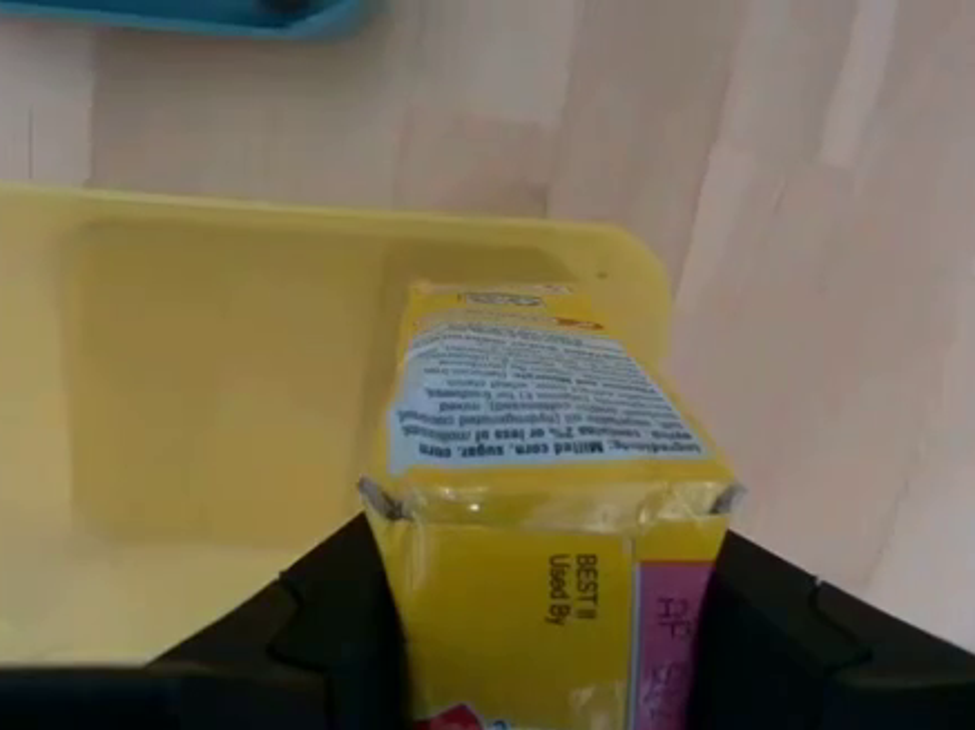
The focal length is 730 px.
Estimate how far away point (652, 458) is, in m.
0.076
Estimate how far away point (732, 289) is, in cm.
23.4
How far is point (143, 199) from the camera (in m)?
0.225
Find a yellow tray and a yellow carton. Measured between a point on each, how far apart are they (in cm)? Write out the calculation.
Yellow tray: pixel (132, 342), depth ≈ 23.5 cm
Yellow carton: pixel (547, 487), depth ≈ 7.2 cm
Difference across the image ≈ 11.9 cm
Depth difference = 23.5 − 7.2 = 16.3 cm
Straight-line distance = √(difference across the image² + depth difference²) = √(11.9² + 16.3²) = 20.2 cm
